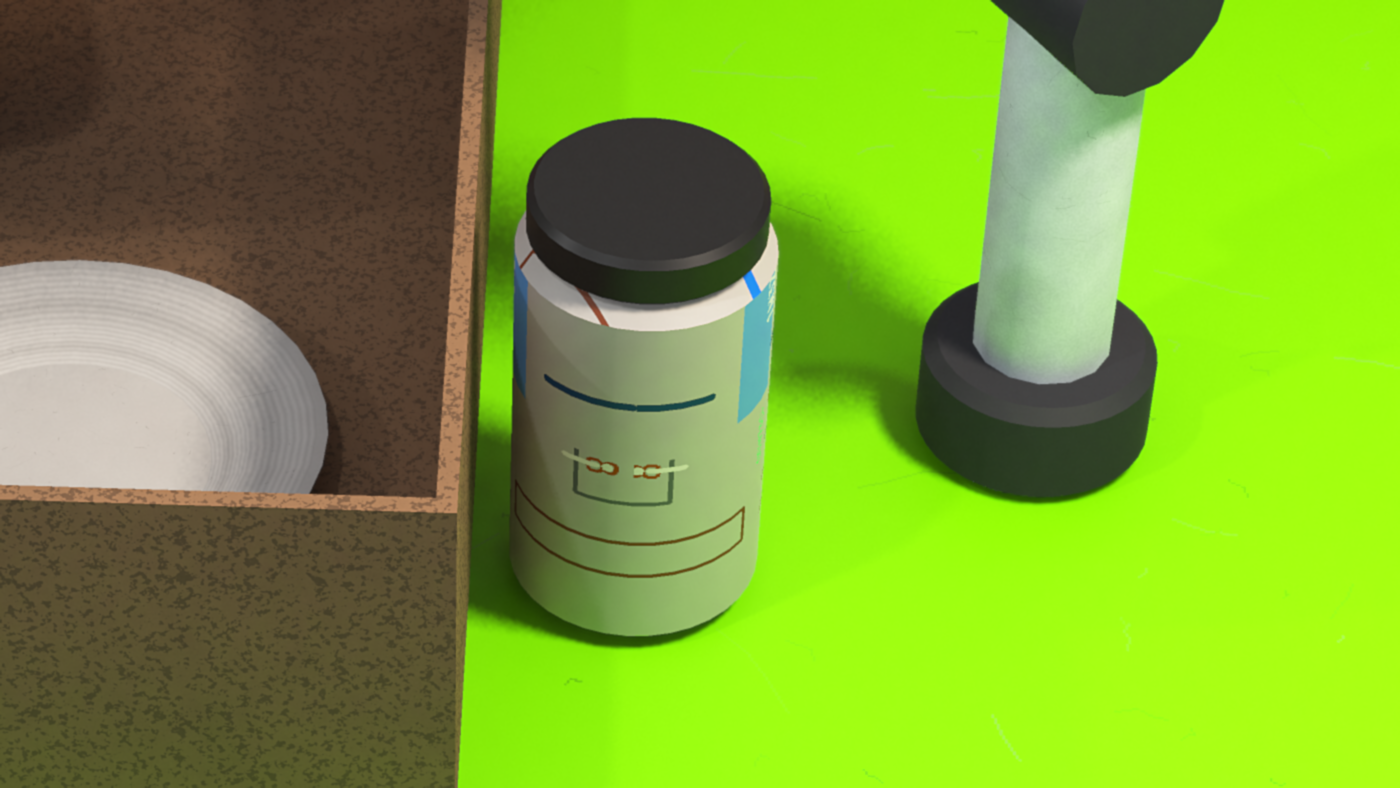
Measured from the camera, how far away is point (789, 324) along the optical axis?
4.285ft

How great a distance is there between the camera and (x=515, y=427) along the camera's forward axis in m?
1.175

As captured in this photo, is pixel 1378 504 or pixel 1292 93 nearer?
pixel 1378 504

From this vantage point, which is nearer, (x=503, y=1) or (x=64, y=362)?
(x=64, y=362)

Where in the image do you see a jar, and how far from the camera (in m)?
(640,375), 1.129 m

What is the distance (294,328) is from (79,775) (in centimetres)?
21.2

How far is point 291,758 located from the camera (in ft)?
3.664

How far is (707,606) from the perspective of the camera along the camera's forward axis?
3.917ft

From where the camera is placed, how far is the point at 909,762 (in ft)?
3.831

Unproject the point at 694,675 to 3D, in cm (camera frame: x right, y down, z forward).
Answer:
(-0.2, 7.9, 119.0)

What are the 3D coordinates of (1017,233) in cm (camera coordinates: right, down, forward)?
(9.0, -4.5, 120.6)

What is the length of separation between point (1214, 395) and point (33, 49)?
1.322 feet

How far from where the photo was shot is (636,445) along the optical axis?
1.145 m

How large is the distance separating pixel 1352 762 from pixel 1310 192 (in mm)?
255

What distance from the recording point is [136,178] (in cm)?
134.2

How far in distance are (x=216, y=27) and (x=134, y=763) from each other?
1.180 ft

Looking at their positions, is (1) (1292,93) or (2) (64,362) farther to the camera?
(1) (1292,93)

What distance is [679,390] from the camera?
3.720ft
